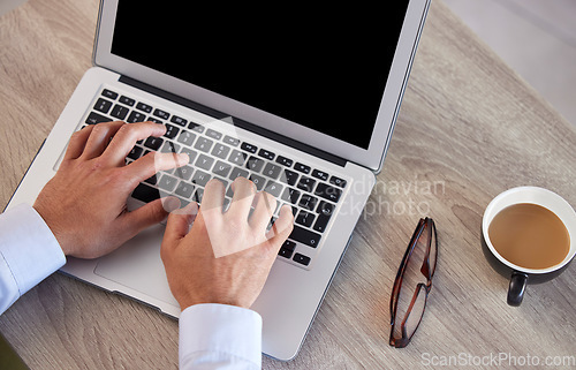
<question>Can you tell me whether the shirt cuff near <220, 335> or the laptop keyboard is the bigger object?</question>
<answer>laptop keyboard</answer>
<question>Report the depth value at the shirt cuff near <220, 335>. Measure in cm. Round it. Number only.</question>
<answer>83</answer>
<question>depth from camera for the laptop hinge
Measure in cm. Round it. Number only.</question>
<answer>94</answer>
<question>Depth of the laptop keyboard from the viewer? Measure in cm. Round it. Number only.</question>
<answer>92</answer>
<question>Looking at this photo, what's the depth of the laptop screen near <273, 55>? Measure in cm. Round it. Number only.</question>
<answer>90</answer>
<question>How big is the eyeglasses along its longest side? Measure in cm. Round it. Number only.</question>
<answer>14</answer>
